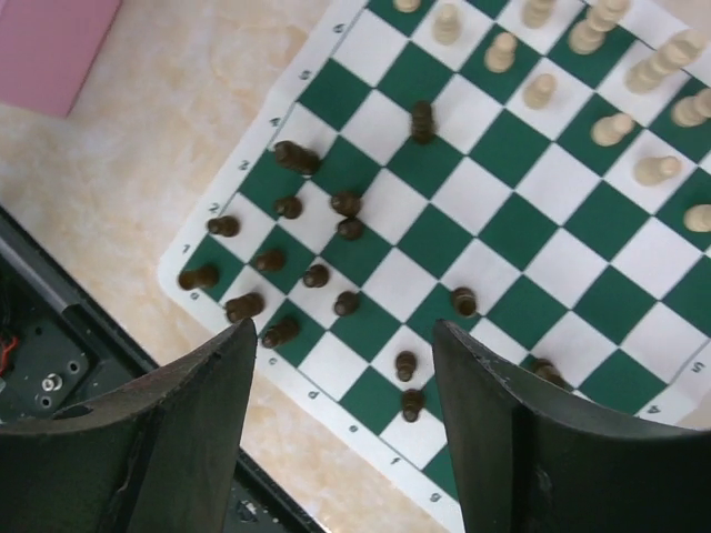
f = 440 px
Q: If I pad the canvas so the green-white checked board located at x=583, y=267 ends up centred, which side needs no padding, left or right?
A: left
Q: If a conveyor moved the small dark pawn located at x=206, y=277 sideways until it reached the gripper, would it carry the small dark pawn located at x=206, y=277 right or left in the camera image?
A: right
